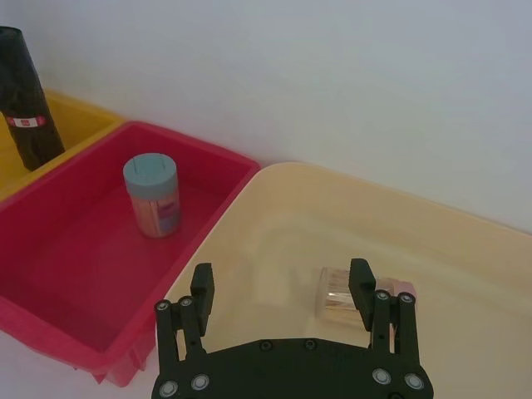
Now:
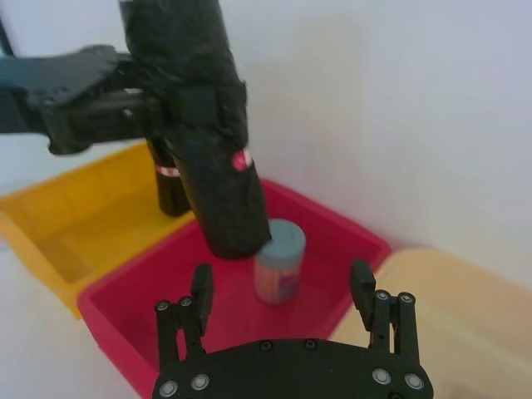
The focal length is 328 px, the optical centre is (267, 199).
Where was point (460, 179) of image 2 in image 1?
[304, 92]
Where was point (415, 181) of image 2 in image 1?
[270, 100]
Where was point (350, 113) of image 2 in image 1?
[201, 39]
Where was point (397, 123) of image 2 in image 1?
[244, 44]
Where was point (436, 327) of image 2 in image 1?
[309, 230]
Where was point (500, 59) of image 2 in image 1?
out of view
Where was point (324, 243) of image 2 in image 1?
[204, 175]
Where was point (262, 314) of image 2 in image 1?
[149, 249]
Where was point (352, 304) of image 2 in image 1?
[222, 216]
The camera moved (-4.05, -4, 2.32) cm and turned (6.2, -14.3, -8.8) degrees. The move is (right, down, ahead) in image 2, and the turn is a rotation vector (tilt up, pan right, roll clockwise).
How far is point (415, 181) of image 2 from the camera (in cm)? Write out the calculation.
In image 1: (270, 100)
Lens distortion: small
Without the rotation = (270, 100) rotated by (-6.2, 14.3, 8.8) degrees = (365, 143)
Parallax in x = 365 − 415 = -50 px
Pixels from centre = 365 − 267 = 98 px
Depth = (focal length × move right − pixels from centre × move ahead) ÷ parallax = (328 × (-4.05) − 98 × 2.32) ÷ (-50) = (-1328.4 − 227.36) ÷ (-50) = -1555.76 ÷ (-50) = 31.1 cm
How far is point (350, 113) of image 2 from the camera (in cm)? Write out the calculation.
In image 1: (201, 39)
Lens distortion: small
Without the rotation = (201, 39) rotated by (-6.2, 14.3, 8.8) degrees = (306, 81)
Parallax in x = 306 − 350 = -44 px
Pixels from centre = 306 − 267 = 39 px
Depth = (focal length × move right − pixels from centre × move ahead) ÷ parallax = (328 × (-4.05) − 39 × 2.32) ÷ (-44) = (-1328.4 − 90.48) ÷ (-44) = -1418.88 ÷ (-44) = 32.2 cm
